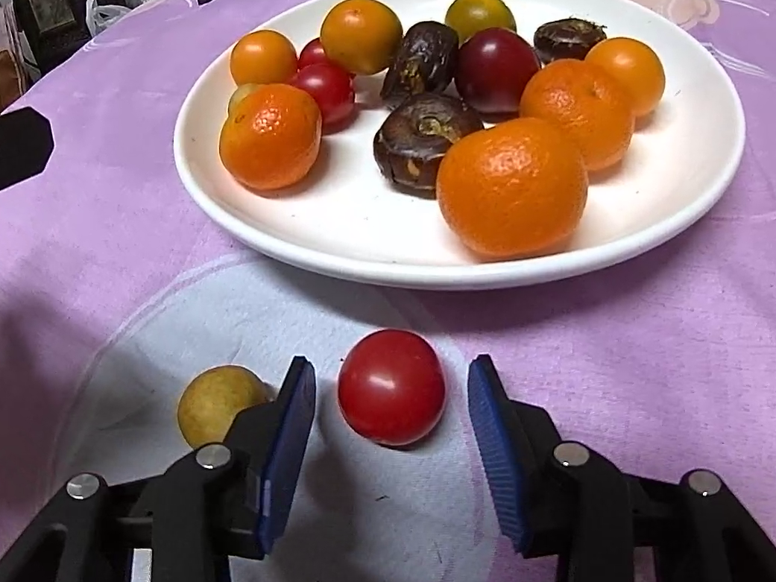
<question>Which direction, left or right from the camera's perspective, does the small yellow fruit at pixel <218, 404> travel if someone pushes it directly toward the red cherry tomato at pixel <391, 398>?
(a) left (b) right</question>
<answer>b</answer>
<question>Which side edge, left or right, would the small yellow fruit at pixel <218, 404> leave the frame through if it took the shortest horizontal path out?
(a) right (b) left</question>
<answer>b</answer>
